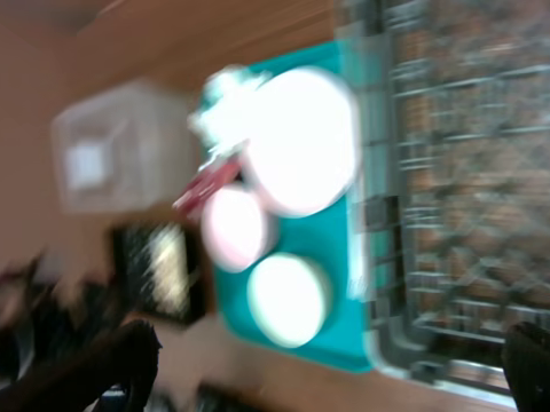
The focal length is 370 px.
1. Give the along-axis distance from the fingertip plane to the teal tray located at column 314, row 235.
36.6 centimetres
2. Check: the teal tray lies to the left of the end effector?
yes
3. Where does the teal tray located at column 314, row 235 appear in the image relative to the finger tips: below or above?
above
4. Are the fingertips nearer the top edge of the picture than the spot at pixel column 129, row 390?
yes
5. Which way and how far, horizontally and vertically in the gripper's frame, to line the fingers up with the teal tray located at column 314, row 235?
2.4 centimetres left, 17.4 centimetres down
